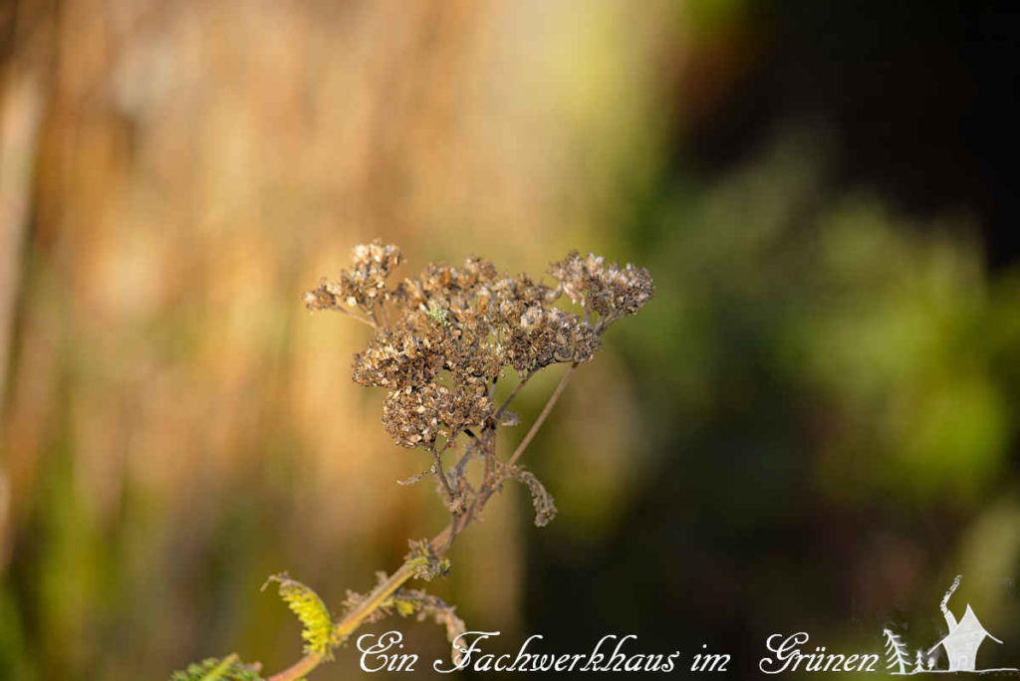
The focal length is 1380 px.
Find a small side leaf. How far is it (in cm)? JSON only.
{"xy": [307, 612], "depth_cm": 22.6}
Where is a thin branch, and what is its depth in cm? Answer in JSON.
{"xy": [542, 415], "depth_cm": 22.6}
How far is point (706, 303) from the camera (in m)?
0.296
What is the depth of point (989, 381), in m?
0.294
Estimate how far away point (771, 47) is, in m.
0.296
